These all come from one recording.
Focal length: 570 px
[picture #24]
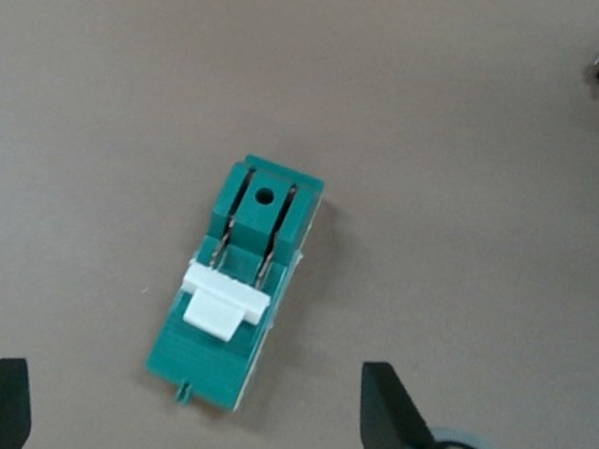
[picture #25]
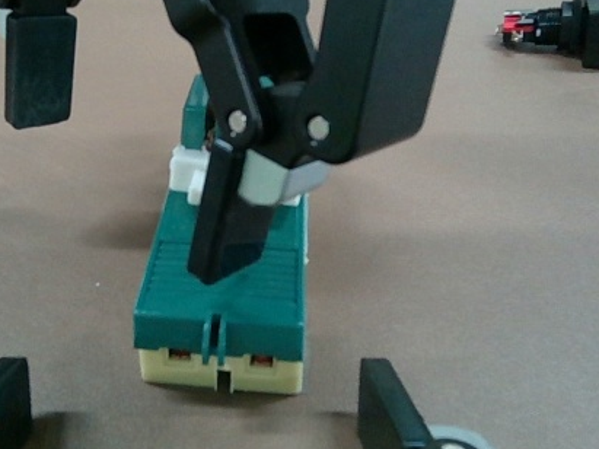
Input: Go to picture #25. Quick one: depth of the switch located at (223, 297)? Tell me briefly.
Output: The depth is 146mm.
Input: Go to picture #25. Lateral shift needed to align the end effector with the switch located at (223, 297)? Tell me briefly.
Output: Maybe 9mm right.
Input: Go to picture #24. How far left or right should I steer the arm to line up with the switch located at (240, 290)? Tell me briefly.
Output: 15mm right.
